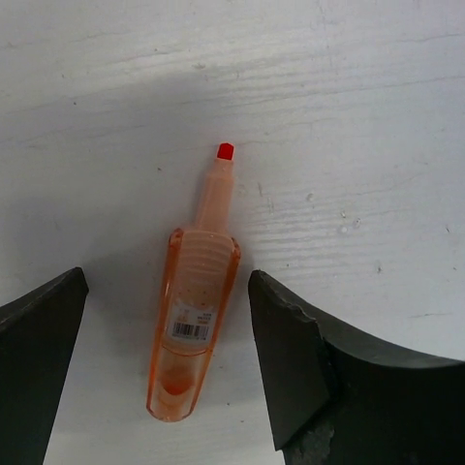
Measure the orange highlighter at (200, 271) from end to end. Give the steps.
Physical size ≈ 11.5 cm
Opposite edges: (175, 420), (222, 143)
Apparent size = √((222 - 175)² + (420 - 143)²) = 281 px
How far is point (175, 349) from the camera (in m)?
0.15
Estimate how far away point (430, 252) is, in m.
0.15
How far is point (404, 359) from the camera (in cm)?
6.7
